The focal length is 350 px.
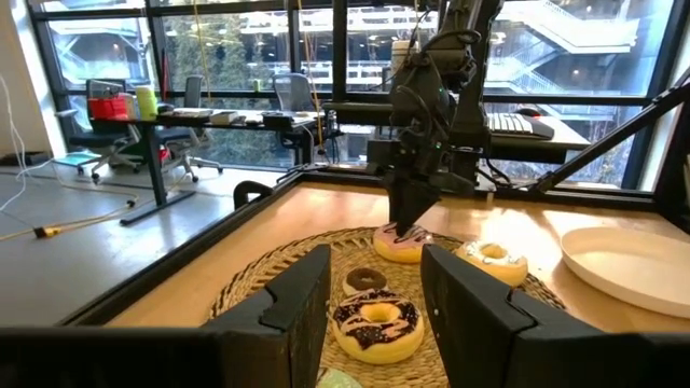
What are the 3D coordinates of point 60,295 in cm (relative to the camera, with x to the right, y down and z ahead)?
(-154.7, 53.6, 185.8)

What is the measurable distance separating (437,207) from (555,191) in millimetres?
256

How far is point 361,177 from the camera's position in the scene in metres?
0.819

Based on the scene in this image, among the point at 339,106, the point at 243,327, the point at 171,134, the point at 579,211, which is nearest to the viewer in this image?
the point at 243,327

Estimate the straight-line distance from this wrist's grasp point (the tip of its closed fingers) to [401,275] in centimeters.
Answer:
35.4

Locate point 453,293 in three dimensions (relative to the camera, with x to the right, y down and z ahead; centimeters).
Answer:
(2.4, 2.3, 8.1)

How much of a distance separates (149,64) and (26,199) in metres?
1.934

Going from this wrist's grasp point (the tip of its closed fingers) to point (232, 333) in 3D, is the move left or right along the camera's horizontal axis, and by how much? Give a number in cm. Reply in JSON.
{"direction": "left", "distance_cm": 2.2}

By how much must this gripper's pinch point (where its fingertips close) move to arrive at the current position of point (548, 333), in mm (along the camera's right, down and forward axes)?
(22, 3, -54)

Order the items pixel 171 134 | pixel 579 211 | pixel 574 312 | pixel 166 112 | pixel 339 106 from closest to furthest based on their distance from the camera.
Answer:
pixel 574 312
pixel 579 211
pixel 339 106
pixel 166 112
pixel 171 134

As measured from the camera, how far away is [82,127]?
4495 mm

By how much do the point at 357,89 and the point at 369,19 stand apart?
2076 millimetres

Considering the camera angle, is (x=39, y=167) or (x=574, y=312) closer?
(x=574, y=312)

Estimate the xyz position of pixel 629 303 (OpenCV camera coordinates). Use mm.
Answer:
(327, 124, 401)

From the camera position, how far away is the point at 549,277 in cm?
45.2

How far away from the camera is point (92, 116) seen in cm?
258.5

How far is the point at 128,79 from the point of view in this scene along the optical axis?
424.1cm

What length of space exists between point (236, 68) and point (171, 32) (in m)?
0.919

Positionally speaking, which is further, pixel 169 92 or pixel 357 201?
pixel 169 92

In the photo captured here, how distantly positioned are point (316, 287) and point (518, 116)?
136.7cm

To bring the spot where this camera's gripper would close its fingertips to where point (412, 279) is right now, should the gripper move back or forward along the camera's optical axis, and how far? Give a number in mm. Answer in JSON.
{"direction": "forward", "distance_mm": 332}

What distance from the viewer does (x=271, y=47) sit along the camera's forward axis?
3.514 m

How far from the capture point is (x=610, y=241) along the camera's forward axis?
1.665 feet

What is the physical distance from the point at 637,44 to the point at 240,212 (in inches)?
138.22

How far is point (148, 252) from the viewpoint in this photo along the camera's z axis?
7.569ft

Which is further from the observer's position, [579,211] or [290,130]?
[290,130]

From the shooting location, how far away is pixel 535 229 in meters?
0.590
